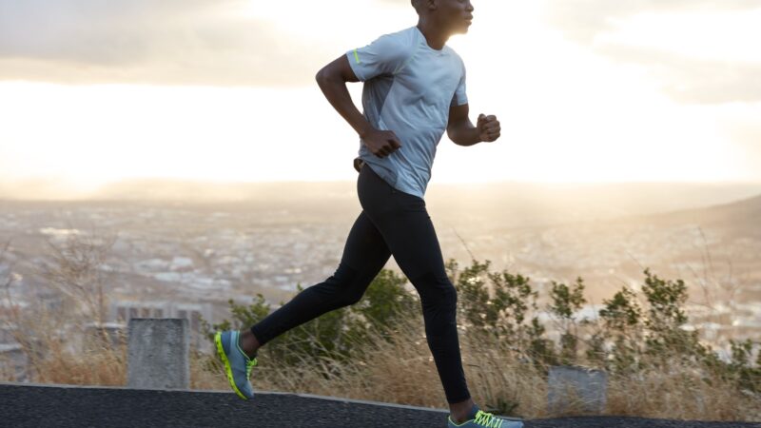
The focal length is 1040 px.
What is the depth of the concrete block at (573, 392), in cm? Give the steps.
Edges: (546, 389), (607, 389)
Actual size ≈ 30.6 cm
Size in pixels = 607 − 546 = 61 px
Depth = focal length × actual size ÷ size in pixels = 1040 × 30.6 ÷ 61 = 521.7 cm
